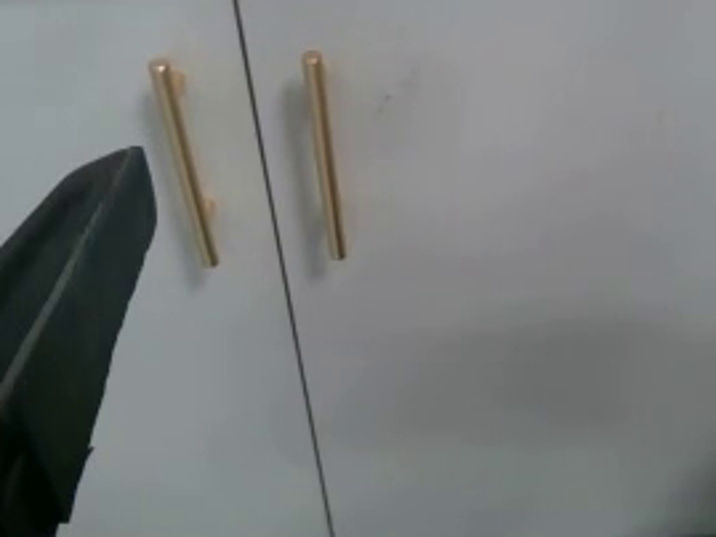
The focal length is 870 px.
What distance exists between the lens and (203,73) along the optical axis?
18.57 inches

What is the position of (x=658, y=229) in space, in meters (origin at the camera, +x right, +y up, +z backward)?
(0.203, 0.026, -0.580)

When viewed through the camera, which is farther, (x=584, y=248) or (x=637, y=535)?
(x=637, y=535)

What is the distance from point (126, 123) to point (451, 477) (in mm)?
448

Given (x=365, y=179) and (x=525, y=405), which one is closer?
(x=365, y=179)

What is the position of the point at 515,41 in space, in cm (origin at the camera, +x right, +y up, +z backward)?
(8.5, 12.4, -46.8)

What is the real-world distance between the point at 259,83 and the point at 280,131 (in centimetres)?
3.5

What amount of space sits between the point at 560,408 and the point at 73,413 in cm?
65.4

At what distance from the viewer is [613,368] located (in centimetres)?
68.3

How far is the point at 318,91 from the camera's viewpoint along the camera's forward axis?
452 mm

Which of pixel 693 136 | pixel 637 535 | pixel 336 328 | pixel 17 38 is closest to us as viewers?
pixel 17 38

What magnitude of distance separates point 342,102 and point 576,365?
1.019ft

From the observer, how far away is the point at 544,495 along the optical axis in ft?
2.683

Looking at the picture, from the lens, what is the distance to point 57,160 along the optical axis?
0.509 metres

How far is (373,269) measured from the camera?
0.591 meters

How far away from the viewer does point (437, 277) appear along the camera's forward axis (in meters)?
0.599

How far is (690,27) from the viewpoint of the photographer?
1.531 feet

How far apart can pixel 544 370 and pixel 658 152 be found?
0.217 metres

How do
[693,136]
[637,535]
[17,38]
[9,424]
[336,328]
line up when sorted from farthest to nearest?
[637,535] → [336,328] → [693,136] → [17,38] → [9,424]

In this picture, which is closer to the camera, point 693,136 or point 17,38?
point 17,38

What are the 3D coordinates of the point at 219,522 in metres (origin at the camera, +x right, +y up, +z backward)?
(-0.124, -0.228, -0.815)

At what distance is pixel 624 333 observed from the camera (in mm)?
654

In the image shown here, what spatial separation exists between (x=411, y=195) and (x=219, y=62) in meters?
0.147
